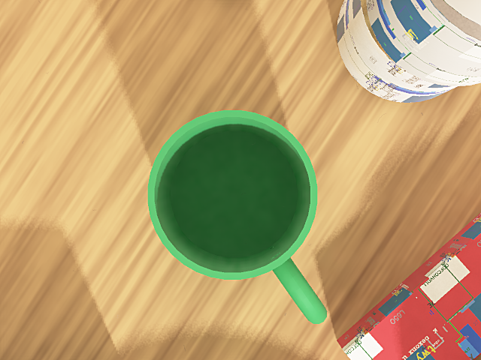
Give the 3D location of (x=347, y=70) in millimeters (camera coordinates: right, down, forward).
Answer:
(57, -58, 517)

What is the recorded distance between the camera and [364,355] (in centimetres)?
47.7

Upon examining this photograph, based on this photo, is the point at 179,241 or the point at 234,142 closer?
the point at 179,241

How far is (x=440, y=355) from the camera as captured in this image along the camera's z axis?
0.477m

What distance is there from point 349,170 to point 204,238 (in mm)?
84

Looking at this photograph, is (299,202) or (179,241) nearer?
(179,241)

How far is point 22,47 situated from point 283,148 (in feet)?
0.499

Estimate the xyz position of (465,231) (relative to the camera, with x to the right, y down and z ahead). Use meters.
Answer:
(0.116, 0.026, 0.504)

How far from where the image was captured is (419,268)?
20.14 inches

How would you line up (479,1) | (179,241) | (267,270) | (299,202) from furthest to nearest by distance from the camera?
(299,202) → (179,241) → (267,270) → (479,1)

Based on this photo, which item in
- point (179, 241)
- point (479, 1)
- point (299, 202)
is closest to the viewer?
point (479, 1)

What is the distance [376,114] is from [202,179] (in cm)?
9.8

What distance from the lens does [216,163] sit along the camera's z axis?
0.513 meters

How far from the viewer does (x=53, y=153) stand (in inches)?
20.34

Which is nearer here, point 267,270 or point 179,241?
point 267,270

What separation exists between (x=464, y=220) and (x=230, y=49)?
0.153 metres

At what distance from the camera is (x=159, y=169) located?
1.378 feet

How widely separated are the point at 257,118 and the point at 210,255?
104mm

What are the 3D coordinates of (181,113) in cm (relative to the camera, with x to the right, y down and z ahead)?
(-3.1, -3.5, 51.7)

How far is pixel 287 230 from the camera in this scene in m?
0.504

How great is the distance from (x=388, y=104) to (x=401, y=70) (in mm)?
102

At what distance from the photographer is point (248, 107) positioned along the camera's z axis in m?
0.517

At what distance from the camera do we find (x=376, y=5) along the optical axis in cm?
37.8
